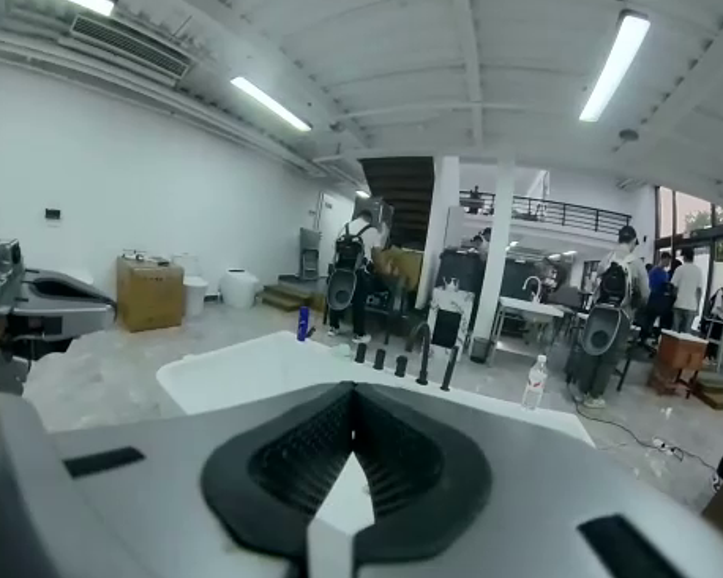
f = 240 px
distance from camera to point [224, 168]: 2.87 m
depth gap point [374, 87] vs point [512, 70]: 0.67 m
point [362, 174] distance to camera: 4.41 m
depth of point [146, 253]: 2.24 m
